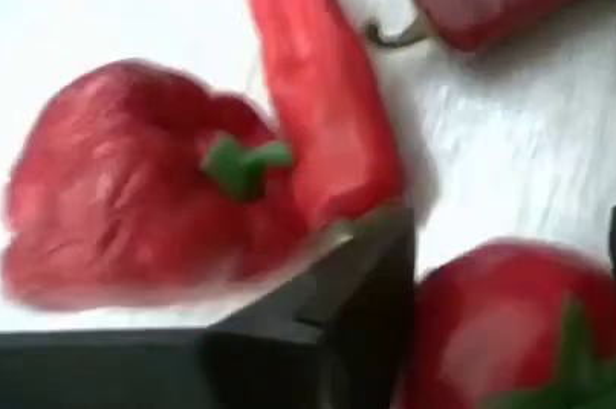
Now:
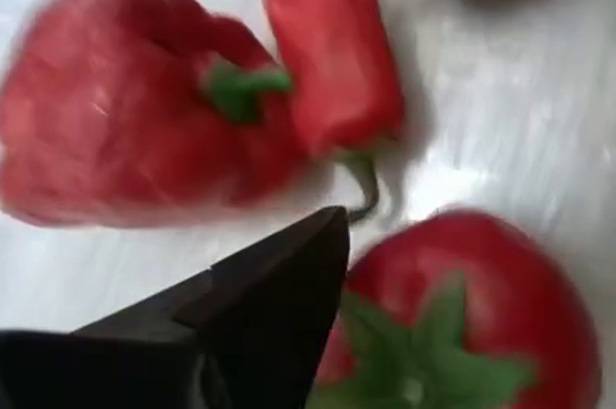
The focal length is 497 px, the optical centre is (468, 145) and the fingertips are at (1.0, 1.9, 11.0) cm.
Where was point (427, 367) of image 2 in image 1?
out of view
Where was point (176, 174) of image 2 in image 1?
[179, 255]
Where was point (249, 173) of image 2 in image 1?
[252, 248]
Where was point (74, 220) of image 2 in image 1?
[74, 305]
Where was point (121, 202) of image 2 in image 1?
[122, 285]
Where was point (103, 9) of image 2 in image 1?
[108, 96]
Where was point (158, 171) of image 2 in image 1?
[159, 254]
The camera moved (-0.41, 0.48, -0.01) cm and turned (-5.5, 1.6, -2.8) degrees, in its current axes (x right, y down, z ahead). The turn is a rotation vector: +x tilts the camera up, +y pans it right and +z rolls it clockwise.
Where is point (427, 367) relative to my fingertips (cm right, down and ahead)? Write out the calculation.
Match in image 1: out of view, so can't triangulate
Depth: about 10.0 cm
Right of the camera = (x - centre x) * depth / focal length = (427 - 468) * 10.0 / 497 = -0.8 cm
Down from the camera = (y - centre y) * depth / focal length = (367 - 145) * 10.0 / 497 = 4.5 cm
From the fingertips = (right, down, depth) - fingertips = (-0.8, 4.5, 10.0) - (1.0, 1.9, 11.0) = (-1.8, 2.6, -1.0) cm
Would the fingertips close on that exact spot? no
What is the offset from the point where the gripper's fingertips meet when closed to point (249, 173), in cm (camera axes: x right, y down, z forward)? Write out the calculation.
Match in image 1: (252, 248)
Lens distortion: small, but the point shifts too little to triangulate reliably
Depth: about 13.0 cm
Right of the camera = (x - centre x) * depth / focal length = (249 - 468) * 13.0 / 497 = -5.7 cm
Down from the camera = (y - centre y) * depth / focal length = (173 - 145) * 13.0 / 497 = 0.7 cm
From the fingertips = (right, down, depth) - fingertips = (-5.7, 0.7, 13.0) - (1.0, 1.9, 11.0) = (-6.7, -1.2, 2.0) cm
Would the fingertips close on that exact spot? no
